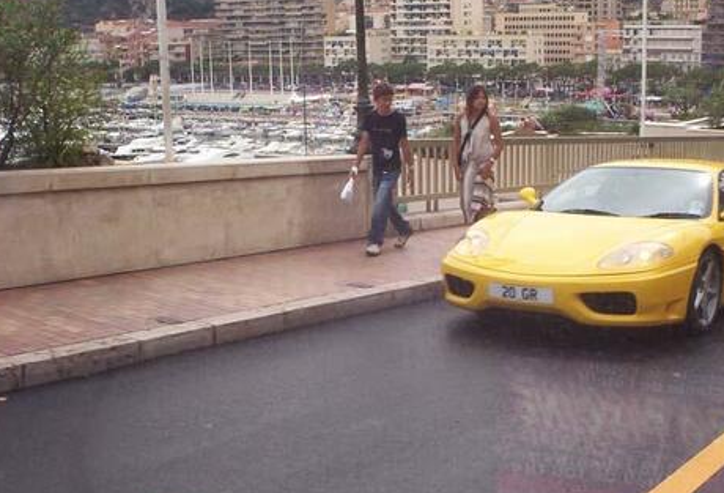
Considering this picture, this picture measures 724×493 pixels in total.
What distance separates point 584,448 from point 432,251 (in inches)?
232

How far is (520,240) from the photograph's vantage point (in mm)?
7598

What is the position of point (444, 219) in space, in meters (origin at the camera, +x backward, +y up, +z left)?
(-12.67, 0.33, -1.03)

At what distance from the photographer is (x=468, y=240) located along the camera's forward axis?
7914 millimetres

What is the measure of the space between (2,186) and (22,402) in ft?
9.02

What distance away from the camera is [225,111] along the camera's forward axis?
1752 cm

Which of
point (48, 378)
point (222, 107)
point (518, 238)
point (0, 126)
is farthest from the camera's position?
point (222, 107)

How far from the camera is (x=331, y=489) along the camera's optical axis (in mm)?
4508

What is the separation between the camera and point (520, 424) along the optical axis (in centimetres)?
544

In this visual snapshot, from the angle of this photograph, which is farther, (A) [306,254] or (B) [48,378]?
(A) [306,254]

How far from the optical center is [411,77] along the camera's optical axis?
72.7ft

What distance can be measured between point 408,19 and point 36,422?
71.1 feet

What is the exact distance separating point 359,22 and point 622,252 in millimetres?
6148

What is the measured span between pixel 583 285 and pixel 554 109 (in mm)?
32821

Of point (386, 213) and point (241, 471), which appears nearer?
point (241, 471)

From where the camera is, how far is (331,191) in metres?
10.9

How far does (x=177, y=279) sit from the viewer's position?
8949 millimetres

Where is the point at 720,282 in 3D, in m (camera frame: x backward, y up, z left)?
(-7.80, -0.28, -2.75)

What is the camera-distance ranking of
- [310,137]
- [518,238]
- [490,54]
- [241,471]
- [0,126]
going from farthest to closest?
[490,54] > [310,137] > [0,126] > [518,238] > [241,471]

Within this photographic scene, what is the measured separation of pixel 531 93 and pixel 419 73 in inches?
517

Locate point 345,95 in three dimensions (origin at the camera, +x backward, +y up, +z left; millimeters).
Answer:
(-18204, 2701, 295)

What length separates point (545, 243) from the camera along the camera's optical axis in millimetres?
7448

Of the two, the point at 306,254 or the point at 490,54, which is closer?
the point at 306,254
